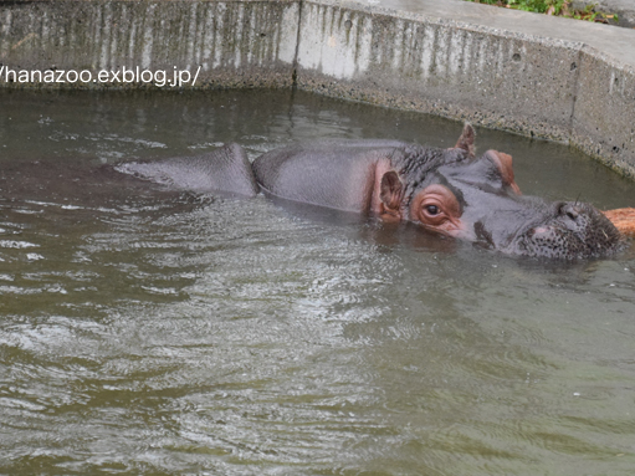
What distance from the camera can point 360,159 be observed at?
449 inches

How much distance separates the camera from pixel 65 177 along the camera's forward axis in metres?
12.0

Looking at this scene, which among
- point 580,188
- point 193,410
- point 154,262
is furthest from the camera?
point 580,188

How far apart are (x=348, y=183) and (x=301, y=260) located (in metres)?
1.33

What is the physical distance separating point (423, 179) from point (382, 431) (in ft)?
14.1

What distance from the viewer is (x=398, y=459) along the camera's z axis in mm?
6611

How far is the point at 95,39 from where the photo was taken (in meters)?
15.8

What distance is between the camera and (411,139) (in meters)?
15.0

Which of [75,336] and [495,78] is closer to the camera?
[75,336]

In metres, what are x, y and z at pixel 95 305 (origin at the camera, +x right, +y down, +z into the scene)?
(-0.98, 0.30, 8.80)

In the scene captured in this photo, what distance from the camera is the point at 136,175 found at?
12.1 metres

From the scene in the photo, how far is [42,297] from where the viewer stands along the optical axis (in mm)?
8854

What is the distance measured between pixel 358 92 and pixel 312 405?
31.7ft

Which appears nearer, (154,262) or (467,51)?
(154,262)

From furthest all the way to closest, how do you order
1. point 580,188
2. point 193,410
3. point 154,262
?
point 580,188, point 154,262, point 193,410

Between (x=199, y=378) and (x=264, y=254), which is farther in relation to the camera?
(x=264, y=254)

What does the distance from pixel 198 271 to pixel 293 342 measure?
1573 mm

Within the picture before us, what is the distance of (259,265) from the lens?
9967 mm

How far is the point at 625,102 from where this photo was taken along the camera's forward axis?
14.4 metres

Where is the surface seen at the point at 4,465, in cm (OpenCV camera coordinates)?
(-98, 71, 625)

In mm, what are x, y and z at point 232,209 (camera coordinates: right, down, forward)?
(-482, -163, 11349)

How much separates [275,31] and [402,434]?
1021 centimetres

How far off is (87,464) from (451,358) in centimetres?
227
